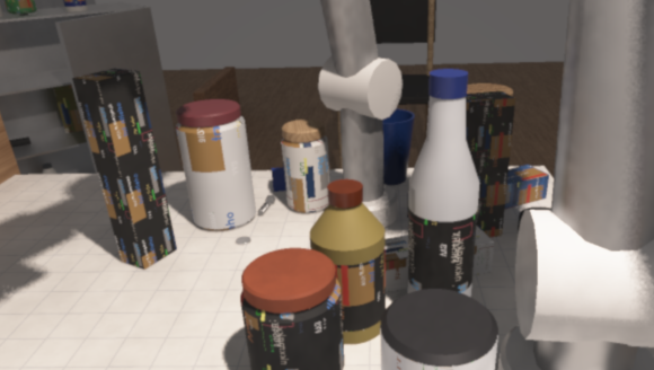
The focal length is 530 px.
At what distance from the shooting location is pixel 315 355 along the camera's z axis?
0.40 meters

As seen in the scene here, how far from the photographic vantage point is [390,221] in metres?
0.67

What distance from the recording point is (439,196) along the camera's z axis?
42.7 centimetres

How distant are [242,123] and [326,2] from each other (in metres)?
0.18

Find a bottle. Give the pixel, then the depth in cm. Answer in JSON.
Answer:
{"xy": [443, 193], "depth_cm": 42.6}

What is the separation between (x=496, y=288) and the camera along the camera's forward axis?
536 mm

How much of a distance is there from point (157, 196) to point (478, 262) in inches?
14.25

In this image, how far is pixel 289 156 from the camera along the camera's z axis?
689 millimetres

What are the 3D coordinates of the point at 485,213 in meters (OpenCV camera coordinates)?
(0.187, 0.034, 0.616)

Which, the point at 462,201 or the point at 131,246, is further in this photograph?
the point at 131,246

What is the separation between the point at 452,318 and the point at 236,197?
40.1 cm

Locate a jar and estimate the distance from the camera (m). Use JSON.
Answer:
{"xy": [215, 164], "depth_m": 0.647}

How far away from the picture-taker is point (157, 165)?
1.984 ft

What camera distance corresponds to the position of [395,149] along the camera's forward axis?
75.9 cm

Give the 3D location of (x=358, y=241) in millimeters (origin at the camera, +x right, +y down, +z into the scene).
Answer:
(26, 47, 436)

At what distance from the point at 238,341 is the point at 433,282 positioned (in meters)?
0.19

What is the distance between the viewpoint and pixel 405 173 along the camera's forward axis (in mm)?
791
